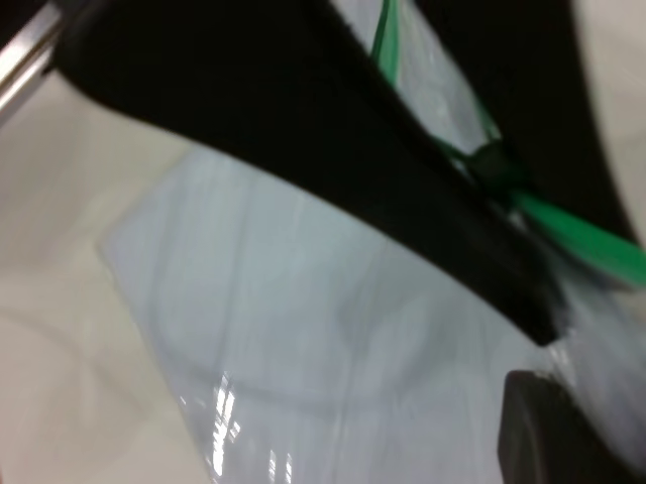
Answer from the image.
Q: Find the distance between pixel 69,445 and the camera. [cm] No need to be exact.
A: About 33 cm
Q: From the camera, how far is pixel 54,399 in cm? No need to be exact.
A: About 35 cm
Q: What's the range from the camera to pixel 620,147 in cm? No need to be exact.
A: About 25 cm
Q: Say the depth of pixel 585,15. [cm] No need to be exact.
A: About 27 cm
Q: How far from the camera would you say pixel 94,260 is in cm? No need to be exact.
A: About 36 cm
